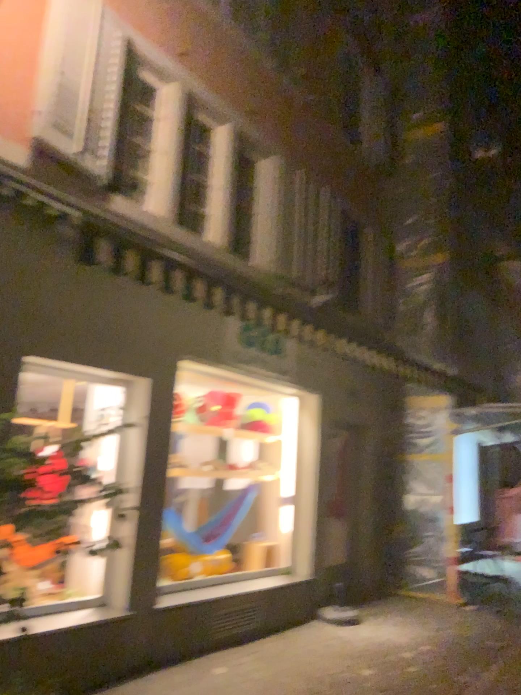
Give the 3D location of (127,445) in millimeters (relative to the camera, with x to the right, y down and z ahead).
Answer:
(-1024, 816, 4527)

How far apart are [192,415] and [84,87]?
261 cm

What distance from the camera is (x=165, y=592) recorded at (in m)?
4.47

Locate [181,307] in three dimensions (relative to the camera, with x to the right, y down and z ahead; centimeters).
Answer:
(-63, -27, 473)

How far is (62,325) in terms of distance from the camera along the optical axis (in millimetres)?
4172

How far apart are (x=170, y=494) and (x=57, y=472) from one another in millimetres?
2112

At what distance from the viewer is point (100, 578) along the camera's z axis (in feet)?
13.9

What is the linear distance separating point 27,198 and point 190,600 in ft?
10.6

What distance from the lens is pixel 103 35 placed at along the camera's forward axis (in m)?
4.10

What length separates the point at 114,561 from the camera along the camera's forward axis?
422cm

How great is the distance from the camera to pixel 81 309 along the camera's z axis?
4.25 metres

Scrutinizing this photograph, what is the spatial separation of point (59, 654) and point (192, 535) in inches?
51.6

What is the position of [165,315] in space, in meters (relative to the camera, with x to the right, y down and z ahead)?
(-0.75, -0.20, 4.68)

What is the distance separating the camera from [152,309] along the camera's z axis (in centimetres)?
460

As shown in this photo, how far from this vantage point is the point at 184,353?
15.8 feet

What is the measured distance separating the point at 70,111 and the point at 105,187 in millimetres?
565

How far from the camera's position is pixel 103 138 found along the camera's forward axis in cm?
420
